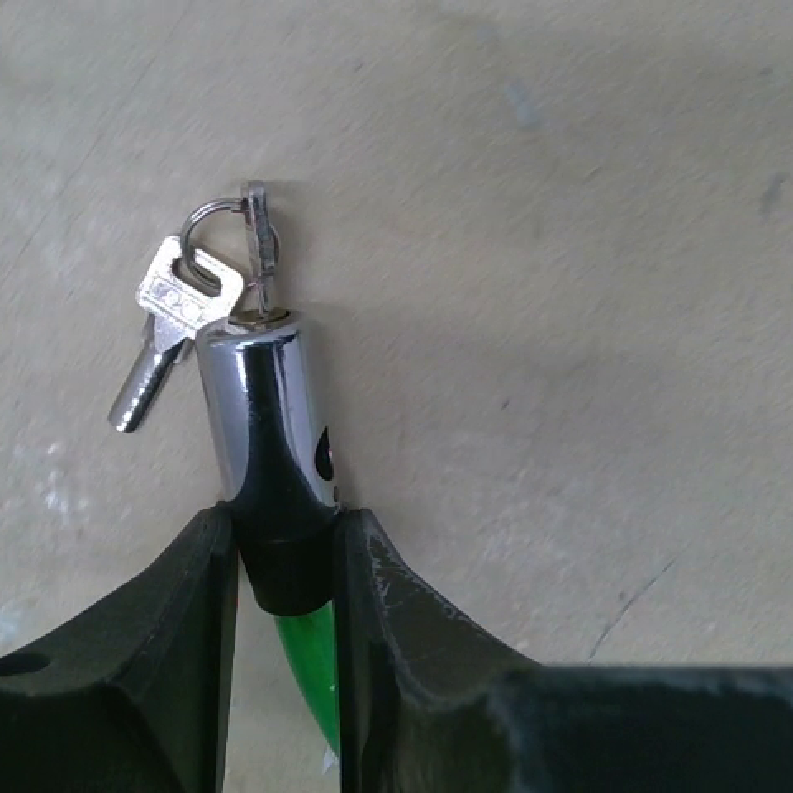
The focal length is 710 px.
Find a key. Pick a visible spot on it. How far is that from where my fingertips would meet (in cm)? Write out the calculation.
Where the fingertips would meet: at (291, 523), depth ≈ 14.8 cm
Key: at (180, 309), depth ≈ 13.7 cm
Forward = object depth − fingertip depth = 13.7 − 14.8 = -1.1 cm
Right of the fingertips ≈ -2.1 cm
Down from the fingertips ≈ -4.3 cm
Distance = √(forward² + right² + down²) = √((-1.1)² + (-2.1)² + (-4.3)²) = 4.9 cm
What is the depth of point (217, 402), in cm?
13.2
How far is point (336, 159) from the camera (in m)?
0.134
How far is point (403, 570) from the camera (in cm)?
10.7
